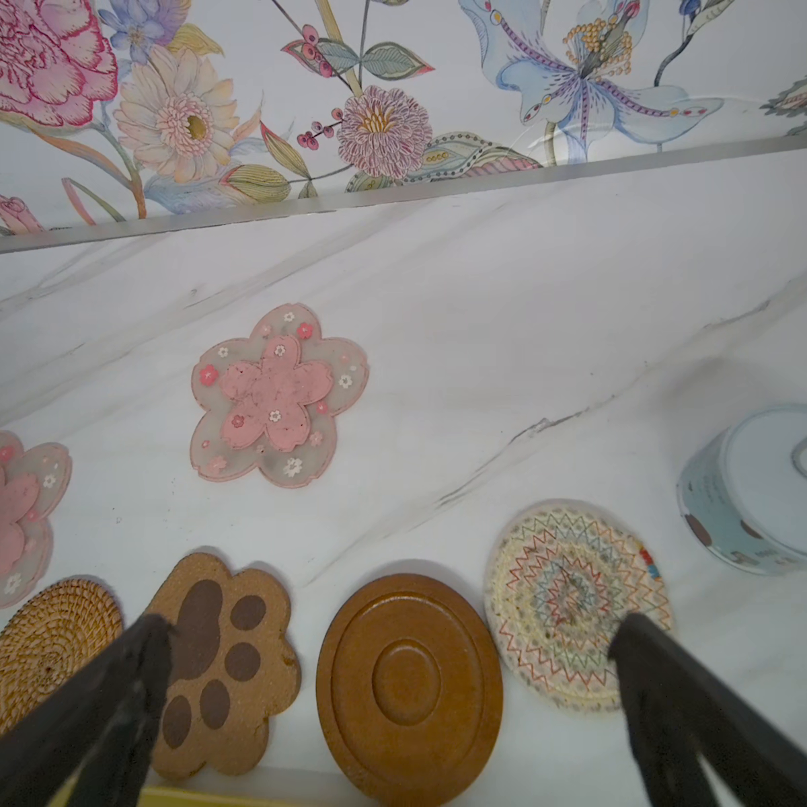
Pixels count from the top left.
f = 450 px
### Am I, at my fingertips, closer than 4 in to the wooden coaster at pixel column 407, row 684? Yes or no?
no

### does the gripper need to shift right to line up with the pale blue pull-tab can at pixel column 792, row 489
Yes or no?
yes

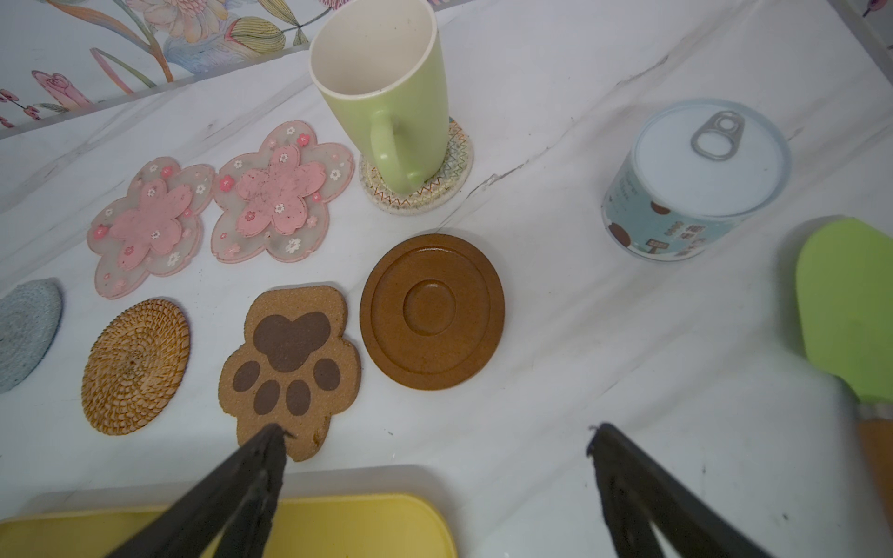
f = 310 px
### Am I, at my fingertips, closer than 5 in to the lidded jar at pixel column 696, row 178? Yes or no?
no

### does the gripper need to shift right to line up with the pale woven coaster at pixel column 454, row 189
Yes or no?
yes

